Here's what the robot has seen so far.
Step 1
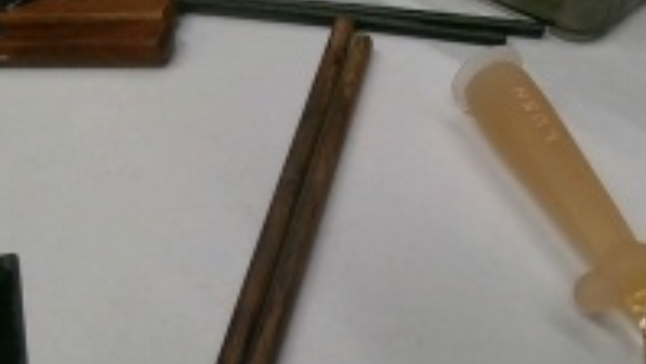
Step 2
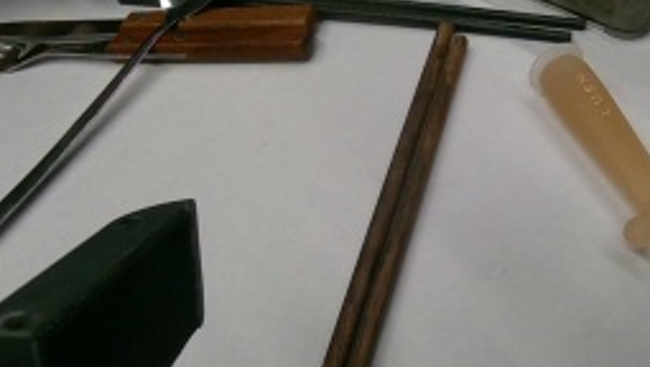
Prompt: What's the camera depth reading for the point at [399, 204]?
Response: 0.175 metres.

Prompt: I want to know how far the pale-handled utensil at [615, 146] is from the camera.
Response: 0.160 metres.

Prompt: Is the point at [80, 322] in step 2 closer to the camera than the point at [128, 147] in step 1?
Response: Yes.

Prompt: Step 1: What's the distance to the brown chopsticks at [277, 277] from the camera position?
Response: 0.168 metres.

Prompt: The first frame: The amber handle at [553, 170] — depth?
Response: 0.175 metres.

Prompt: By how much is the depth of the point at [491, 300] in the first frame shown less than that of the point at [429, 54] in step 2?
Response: 0.057 metres.

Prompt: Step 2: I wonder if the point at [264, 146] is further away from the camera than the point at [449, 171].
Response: Yes.

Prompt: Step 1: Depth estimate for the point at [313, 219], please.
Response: 0.180 metres.

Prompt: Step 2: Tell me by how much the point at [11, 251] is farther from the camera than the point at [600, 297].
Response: 0.066 metres.

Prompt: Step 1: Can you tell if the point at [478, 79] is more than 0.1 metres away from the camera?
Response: Yes.

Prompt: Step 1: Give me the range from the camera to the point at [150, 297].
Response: 0.169 metres.

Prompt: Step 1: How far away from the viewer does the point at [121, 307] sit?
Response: 0.168 metres.

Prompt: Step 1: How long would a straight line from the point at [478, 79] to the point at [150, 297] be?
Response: 0.107 metres.

